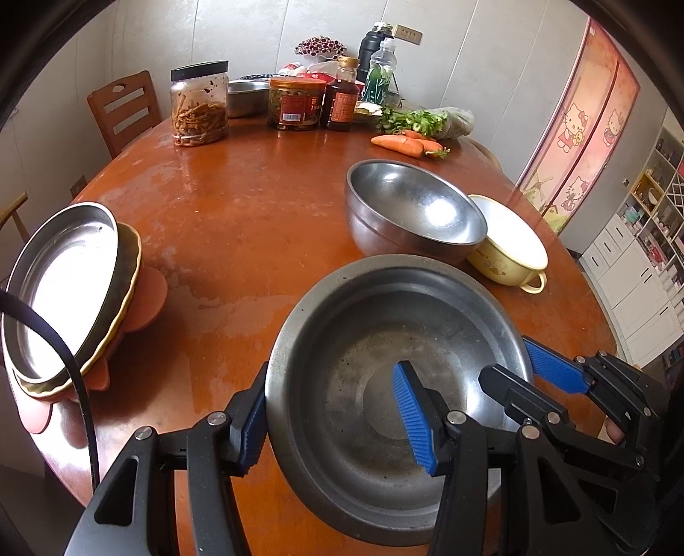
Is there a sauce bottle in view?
yes
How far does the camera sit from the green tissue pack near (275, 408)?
This image doesn't seem to have a green tissue pack in it.
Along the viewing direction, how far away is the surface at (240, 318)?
Approximately 16.7 cm.
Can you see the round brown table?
yes
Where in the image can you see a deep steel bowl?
(411, 210)
